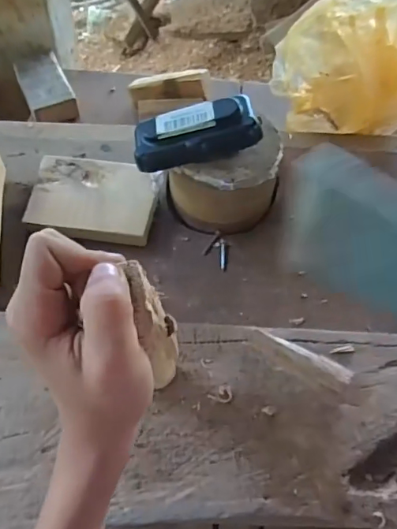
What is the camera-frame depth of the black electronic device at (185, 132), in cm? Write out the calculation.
Edges: (134, 148), (260, 122)
Real size parallel to the image plane ≈ 10.9 cm
Size in the image = √((260 − 134)² + (148 − 122)²) = 129 px
Focal length ≈ 480 px
Distance = focal length × real size ÷ size in the image = 480 × 10.9 ÷ 129 = 40.6 cm
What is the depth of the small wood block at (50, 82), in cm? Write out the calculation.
Edges: (35, 55), (57, 122)
Real size parallel to the image plane ≈ 10.1 cm
Size in the image = √((57 − 35)² + (122 − 55)²) = 71 px
Distance = focal length × real size ÷ size in the image = 480 × 10.1 ÷ 71 = 68.3 cm
